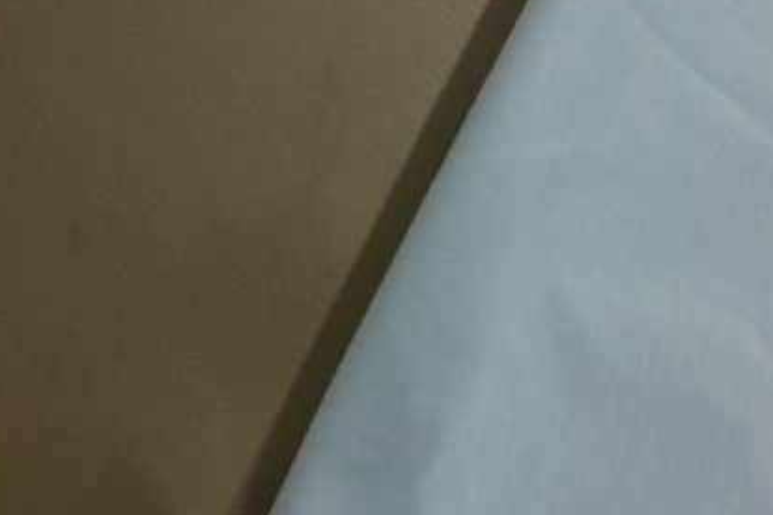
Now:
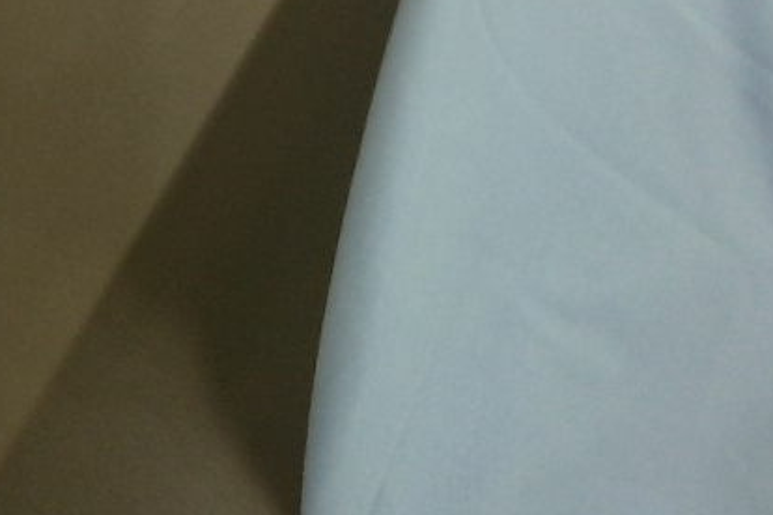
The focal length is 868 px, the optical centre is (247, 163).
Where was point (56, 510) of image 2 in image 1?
out of view
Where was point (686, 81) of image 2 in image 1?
out of view
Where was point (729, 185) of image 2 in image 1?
out of view
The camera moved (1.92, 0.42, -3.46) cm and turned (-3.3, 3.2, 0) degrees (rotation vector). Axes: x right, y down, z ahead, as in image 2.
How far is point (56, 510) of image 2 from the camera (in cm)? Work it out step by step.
In image 1: out of view, so can't triangulate
Depth ≈ 19.6 cm
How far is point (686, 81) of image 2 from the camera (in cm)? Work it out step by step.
In image 1: out of view, so can't triangulate
Depth ≈ 25.8 cm
